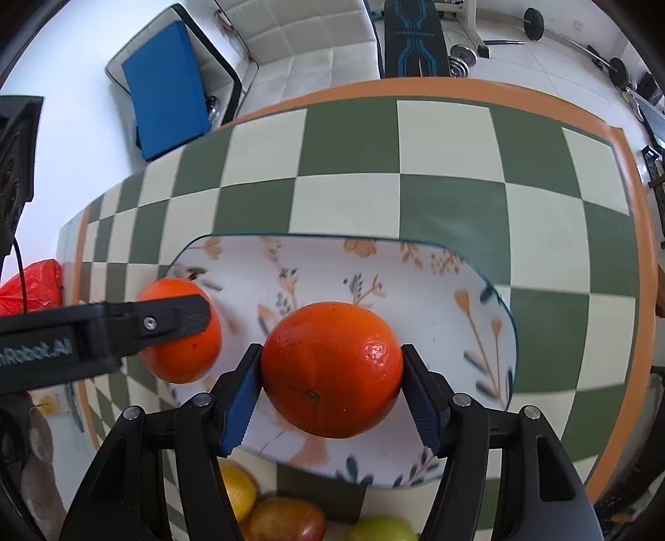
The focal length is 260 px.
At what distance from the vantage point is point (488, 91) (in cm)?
14.4

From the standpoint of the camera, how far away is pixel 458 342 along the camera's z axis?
13.8cm

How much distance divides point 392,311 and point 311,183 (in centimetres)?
11.1

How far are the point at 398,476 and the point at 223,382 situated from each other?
130 millimetres

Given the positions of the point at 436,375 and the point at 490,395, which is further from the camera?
the point at 490,395

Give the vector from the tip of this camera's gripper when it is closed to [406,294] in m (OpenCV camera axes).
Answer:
(0.044, -0.030, 0.020)

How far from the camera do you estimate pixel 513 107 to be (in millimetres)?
138

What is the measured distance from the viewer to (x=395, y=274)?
5.78 inches

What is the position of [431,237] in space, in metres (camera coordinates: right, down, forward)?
(0.066, -0.030, 0.157)

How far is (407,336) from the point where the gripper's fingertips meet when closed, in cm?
5.1

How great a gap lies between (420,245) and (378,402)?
8.4 cm

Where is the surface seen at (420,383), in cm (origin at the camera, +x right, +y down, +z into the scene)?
(3.2, 3.6, 8.3)

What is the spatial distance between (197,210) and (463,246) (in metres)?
0.230

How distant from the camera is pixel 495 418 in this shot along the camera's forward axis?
0.064m

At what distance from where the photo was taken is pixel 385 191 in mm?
168

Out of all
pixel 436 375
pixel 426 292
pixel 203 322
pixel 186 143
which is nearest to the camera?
pixel 436 375

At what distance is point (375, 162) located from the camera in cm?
17.1

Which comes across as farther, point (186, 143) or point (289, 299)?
point (186, 143)

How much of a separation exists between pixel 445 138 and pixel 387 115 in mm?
49

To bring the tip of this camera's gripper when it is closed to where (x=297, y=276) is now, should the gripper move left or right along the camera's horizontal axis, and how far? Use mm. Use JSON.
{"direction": "left", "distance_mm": 23}

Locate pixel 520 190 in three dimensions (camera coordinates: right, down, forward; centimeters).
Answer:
(13.7, -6.6, 13.8)

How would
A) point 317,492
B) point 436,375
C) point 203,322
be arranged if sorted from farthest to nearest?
point 317,492, point 203,322, point 436,375

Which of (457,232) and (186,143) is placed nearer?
(457,232)

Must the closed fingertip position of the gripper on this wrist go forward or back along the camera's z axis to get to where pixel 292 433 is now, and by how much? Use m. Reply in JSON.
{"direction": "forward", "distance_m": 0.032}

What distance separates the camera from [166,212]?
0.764 feet

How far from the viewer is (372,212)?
0.169 metres

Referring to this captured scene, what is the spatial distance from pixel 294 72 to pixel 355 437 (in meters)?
0.849
